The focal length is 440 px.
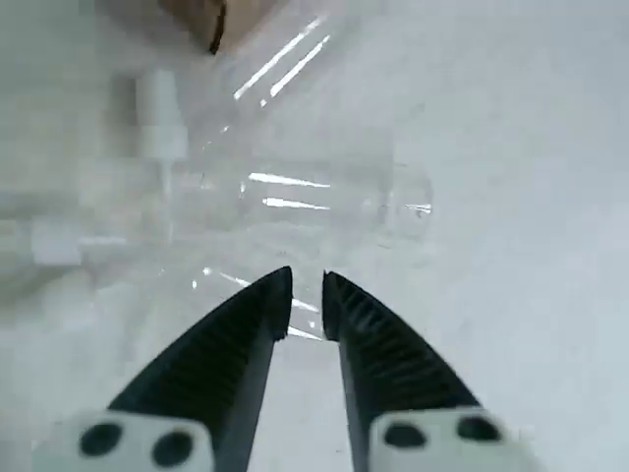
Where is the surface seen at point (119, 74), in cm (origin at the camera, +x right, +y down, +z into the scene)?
(-9.2, -7.3, 20.1)

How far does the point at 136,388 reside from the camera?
8.6 cm

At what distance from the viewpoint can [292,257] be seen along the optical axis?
8.75 inches

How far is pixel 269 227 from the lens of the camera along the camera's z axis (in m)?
0.219

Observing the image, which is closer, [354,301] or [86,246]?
[354,301]

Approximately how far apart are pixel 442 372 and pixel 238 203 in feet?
0.473

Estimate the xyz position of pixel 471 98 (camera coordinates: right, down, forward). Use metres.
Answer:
(0.086, -0.080, 0.260)

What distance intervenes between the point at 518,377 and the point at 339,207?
0.152 meters

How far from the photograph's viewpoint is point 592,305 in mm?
286

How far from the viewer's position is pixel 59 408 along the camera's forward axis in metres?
0.190

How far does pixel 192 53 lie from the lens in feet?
0.690

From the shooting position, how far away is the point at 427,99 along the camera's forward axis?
0.251 m

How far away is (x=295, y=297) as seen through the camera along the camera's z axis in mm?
224

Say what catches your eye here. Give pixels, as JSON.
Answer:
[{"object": "clear bottle", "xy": [325, 196]}]

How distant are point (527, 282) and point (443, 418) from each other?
8.51 inches

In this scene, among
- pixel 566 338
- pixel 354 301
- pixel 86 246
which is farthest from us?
pixel 566 338

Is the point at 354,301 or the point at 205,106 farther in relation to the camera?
the point at 205,106

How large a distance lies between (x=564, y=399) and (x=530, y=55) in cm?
21.6
